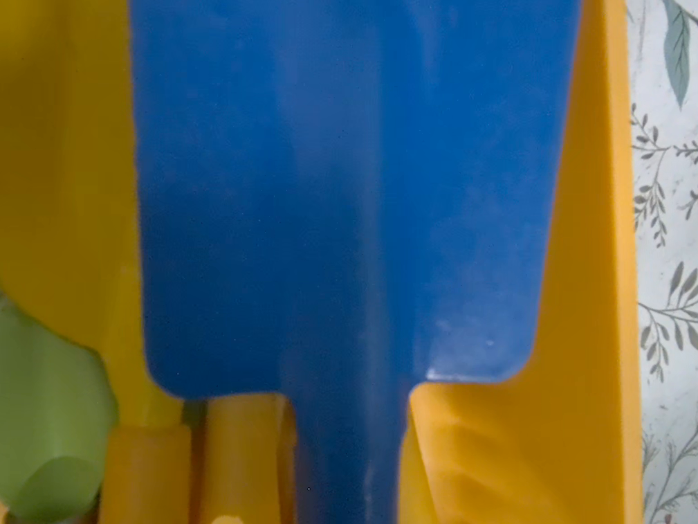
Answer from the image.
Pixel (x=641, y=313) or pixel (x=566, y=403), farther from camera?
pixel (x=641, y=313)
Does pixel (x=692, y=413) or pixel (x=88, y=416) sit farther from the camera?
pixel (x=692, y=413)
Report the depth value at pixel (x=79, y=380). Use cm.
9.8
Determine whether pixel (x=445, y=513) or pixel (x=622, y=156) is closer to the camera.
pixel (x=622, y=156)
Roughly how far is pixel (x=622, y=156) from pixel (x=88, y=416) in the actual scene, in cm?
12.2
